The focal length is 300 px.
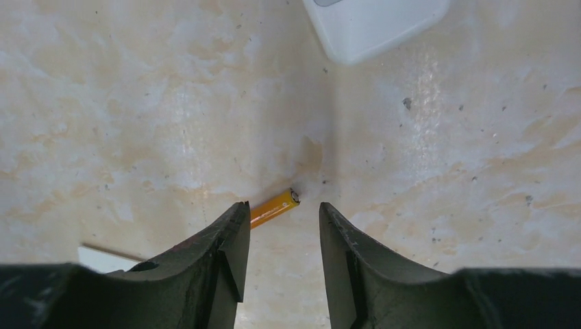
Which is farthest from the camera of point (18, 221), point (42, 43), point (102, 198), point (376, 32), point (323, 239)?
point (18, 221)

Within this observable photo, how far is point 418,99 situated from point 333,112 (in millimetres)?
43

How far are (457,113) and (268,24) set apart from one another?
104mm

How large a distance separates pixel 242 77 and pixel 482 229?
158mm

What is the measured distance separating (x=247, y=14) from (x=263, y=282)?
0.167m

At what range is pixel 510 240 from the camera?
0.166 m

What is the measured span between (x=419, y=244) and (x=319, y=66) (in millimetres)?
118

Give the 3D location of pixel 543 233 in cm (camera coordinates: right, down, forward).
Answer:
(14.0, 3.7, 16.1)

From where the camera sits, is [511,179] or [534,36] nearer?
[534,36]

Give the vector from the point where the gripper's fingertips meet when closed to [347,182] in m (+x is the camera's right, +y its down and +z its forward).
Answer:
(0.036, -0.011, 0.020)

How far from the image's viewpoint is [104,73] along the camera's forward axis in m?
0.168

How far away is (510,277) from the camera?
33mm

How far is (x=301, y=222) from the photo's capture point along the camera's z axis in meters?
0.183

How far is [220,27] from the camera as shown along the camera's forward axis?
0.149m

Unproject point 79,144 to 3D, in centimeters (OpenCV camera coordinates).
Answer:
(-13.6, -1.4, 18.8)

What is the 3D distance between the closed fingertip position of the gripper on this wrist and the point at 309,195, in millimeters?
31

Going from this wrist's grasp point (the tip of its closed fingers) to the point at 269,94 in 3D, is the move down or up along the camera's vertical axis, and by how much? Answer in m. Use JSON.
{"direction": "up", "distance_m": 0.058}

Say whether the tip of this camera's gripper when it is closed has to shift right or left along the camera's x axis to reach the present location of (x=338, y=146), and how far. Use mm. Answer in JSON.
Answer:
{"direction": "right", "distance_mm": 30}

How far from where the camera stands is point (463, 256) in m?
0.174

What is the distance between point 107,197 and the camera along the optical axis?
20.0 centimetres

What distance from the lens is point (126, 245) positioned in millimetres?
213

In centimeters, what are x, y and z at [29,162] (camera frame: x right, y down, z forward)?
(-17.8, -0.3, 19.9)

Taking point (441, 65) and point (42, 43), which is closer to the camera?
point (441, 65)

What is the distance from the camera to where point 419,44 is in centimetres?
13.8

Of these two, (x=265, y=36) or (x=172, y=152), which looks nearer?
(x=265, y=36)

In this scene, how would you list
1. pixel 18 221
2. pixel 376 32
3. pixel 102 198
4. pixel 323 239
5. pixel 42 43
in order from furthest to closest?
1. pixel 18 221
2. pixel 102 198
3. pixel 42 43
4. pixel 323 239
5. pixel 376 32

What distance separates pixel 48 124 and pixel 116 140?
0.048 m
